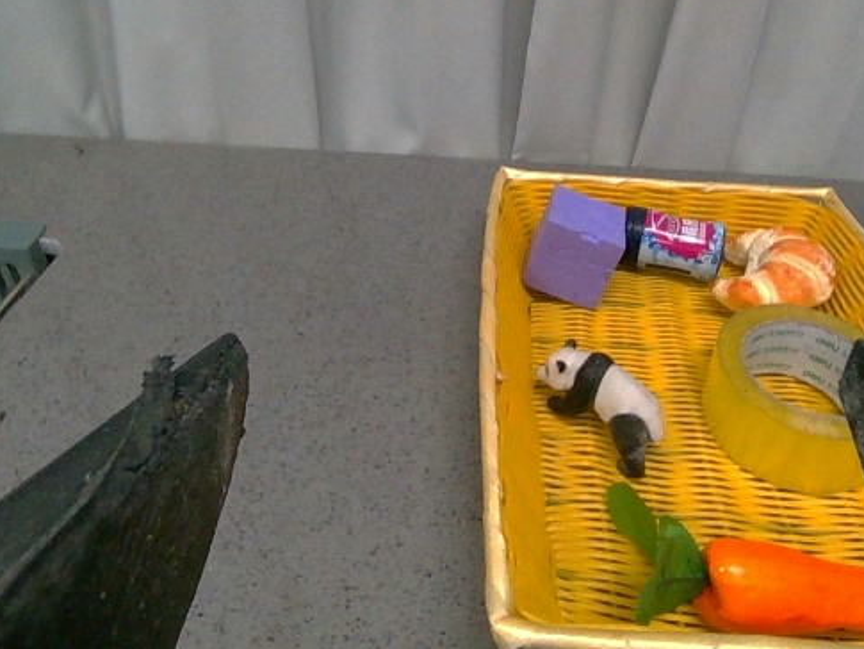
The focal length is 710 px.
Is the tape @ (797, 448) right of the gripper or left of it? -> right
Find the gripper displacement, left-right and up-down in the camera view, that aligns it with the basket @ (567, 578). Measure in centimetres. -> right: 3.7 / down: 25.7
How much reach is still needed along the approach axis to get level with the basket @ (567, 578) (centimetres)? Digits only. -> 13.9
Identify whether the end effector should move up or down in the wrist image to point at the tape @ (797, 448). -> down
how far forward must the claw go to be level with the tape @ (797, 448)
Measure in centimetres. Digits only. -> 20.1
